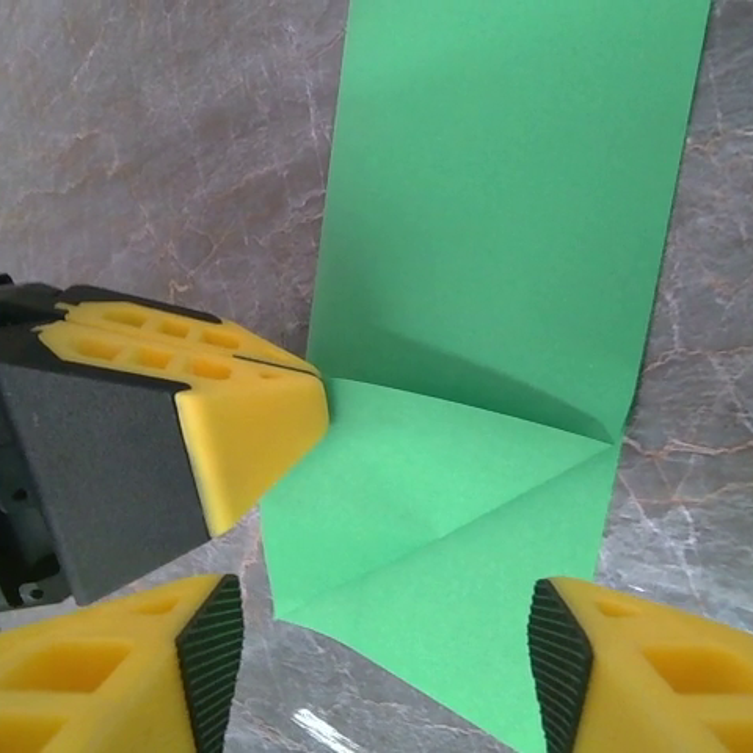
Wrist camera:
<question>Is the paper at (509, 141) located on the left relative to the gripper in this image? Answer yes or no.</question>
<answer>no</answer>
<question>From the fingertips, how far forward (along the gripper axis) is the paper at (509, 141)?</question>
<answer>8.7 centimeters</answer>
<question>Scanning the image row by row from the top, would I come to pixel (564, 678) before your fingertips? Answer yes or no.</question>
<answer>no</answer>
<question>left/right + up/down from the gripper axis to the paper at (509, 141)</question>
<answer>right 2.9 centimeters; up 5.8 centimeters</answer>
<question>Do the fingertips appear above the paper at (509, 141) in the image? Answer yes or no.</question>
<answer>no</answer>
